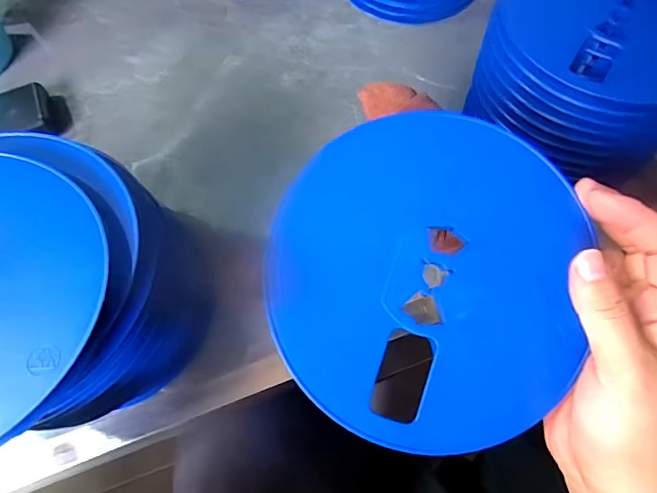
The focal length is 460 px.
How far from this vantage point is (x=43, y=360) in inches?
8.79

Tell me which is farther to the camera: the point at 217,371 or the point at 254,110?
the point at 254,110

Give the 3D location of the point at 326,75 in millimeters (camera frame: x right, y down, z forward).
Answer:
(-2, -192, 521)

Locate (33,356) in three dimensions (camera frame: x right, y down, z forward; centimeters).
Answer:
(-14.0, 5.2, 22.4)

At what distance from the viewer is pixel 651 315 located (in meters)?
0.21

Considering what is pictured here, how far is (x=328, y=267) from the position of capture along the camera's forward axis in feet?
0.79

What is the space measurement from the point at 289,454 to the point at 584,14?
1.353ft

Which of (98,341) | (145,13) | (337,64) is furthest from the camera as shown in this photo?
(145,13)

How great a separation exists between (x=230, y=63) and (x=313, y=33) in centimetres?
10.7

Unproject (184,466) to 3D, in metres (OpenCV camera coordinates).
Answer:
(-0.121, 0.185, 0.393)

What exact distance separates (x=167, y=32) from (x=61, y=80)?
133mm

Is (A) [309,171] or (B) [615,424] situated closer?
(B) [615,424]

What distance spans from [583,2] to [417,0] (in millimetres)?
242

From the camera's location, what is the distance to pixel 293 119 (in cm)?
49.2

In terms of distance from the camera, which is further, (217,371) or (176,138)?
(176,138)

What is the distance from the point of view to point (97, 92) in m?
0.52

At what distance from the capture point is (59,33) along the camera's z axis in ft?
1.87

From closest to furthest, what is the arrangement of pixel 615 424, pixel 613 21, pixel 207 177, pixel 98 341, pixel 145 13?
pixel 615 424
pixel 98 341
pixel 613 21
pixel 207 177
pixel 145 13

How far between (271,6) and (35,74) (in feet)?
0.93

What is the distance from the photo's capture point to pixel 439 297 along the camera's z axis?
0.24 metres

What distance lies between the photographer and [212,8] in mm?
585

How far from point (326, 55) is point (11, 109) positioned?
34.1cm

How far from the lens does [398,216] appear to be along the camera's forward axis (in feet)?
0.80
